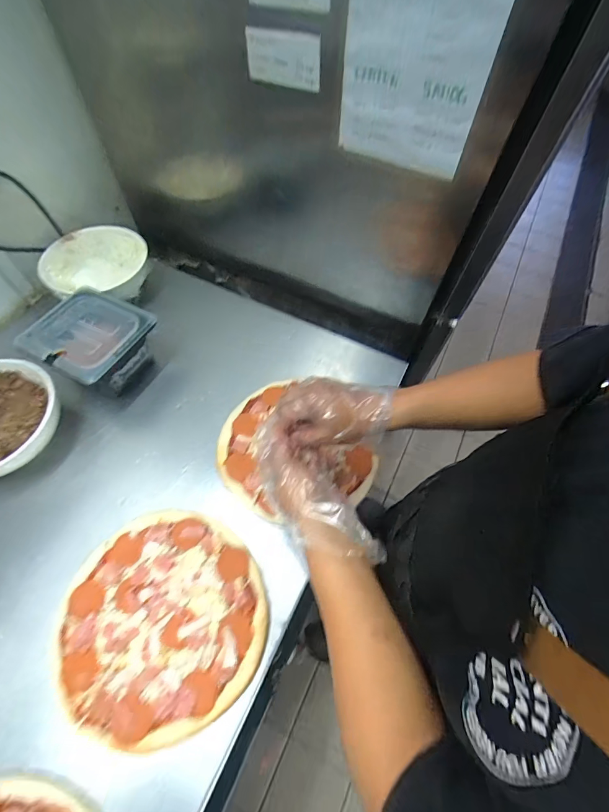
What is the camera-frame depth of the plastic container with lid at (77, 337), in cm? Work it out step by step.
Edge pixels: (42, 316), (145, 368)
Actual size parallel to the image plane ≈ 20.4 cm
Apparent size = √((145 - 42)² + (368 - 316)²) = 115 px
Focal length ≈ 350 px
Distance from the camera = focal length × actual size / apparent size = 350 × 20.4 / 115 = 62.1 cm
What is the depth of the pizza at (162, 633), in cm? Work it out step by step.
Edge pixels: (162, 513), (162, 749)
Actual size parallel to the image plane ≈ 30.6 cm
Apparent size = 749 - 513 = 236 px
Distance from the camera = focal length × actual size / apparent size = 350 × 30.6 / 236 = 45.4 cm
